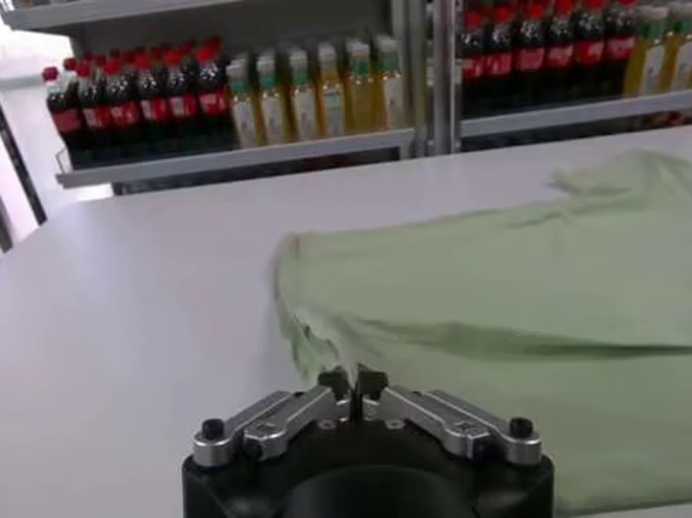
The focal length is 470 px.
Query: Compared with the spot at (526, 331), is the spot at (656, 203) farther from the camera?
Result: yes
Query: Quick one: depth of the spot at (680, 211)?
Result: 477 mm
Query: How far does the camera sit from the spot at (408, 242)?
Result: 470 mm
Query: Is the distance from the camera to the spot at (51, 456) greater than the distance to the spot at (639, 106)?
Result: no
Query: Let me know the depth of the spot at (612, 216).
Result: 481 mm
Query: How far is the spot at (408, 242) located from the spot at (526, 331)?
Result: 165 mm
